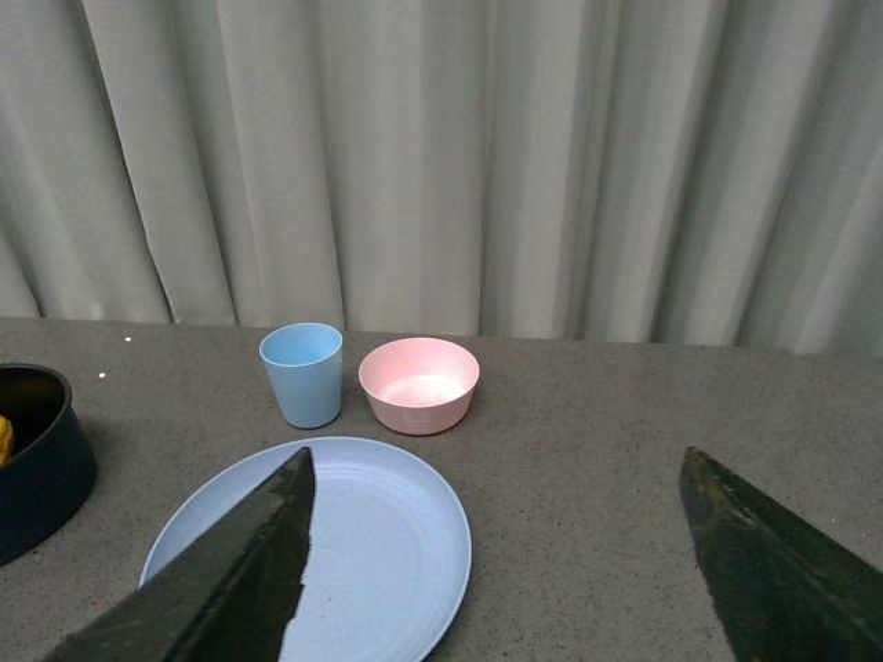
the plate at pixel 391,541 distance from fingertips (inches): 13.7
